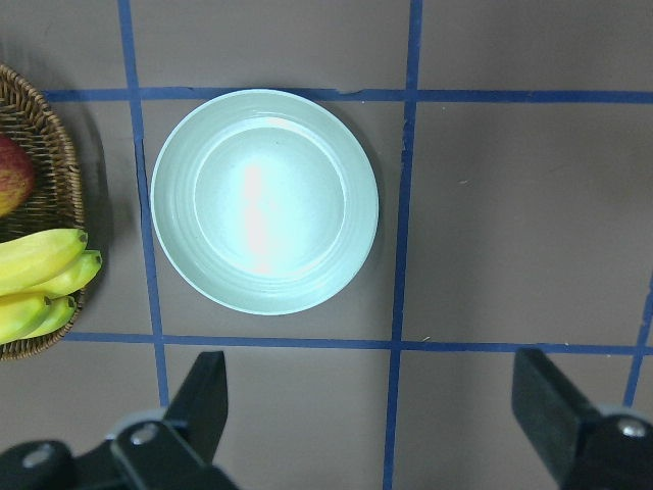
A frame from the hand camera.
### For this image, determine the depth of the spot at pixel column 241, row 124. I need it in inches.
around 16.0 in

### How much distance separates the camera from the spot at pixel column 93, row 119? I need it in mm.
around 419 mm

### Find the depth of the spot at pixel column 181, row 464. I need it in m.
around 0.084 m

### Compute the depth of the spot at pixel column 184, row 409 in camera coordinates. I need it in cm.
around 11.1 cm

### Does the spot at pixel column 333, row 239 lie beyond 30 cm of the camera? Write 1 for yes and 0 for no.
1

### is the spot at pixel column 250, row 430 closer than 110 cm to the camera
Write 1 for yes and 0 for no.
1

